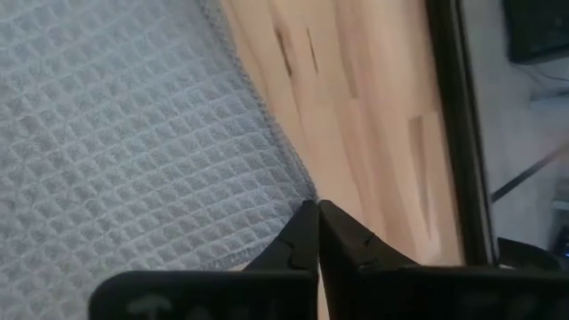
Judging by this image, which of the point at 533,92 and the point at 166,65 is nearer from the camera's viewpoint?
the point at 166,65

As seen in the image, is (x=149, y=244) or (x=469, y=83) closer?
(x=149, y=244)

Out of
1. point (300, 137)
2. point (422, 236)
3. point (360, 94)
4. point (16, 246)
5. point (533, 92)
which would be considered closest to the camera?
point (16, 246)

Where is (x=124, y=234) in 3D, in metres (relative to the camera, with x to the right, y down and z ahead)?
(-0.070, 0.032, 0.124)

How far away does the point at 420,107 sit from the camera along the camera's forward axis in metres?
0.233

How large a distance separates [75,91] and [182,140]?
0.046 m

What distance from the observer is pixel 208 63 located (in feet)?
0.450

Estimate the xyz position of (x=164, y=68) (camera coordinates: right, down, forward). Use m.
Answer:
(-0.055, -0.043, 0.131)

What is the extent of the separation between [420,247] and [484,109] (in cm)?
206.0

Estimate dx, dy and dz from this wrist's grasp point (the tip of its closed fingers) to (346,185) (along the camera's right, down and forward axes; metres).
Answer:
(0.030, -0.002, 0.085)

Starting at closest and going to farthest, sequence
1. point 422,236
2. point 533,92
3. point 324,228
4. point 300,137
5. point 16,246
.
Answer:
point 324,228 < point 16,246 < point 300,137 < point 422,236 < point 533,92

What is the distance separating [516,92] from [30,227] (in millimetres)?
2710

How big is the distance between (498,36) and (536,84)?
586 millimetres

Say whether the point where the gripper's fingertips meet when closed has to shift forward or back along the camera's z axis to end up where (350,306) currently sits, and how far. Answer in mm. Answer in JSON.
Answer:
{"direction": "back", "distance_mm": 47}

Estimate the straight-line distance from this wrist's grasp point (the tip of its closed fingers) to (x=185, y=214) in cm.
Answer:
6.3

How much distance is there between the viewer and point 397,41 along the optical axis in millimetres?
219

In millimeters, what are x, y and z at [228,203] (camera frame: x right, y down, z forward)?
(-28, 20, 140)

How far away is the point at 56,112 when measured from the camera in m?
0.113

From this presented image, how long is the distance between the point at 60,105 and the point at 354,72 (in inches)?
6.48

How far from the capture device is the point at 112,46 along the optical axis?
122 millimetres

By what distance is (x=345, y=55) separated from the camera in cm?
19.3

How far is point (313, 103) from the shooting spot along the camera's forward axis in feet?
0.590

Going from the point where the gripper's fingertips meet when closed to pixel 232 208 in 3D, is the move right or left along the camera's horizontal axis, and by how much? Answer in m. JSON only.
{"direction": "left", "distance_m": 0.036}

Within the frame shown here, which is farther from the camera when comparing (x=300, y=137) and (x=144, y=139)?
(x=300, y=137)

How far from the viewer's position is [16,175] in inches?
4.22

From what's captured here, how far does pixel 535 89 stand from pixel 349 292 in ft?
9.685

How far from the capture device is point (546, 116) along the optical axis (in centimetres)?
234.6
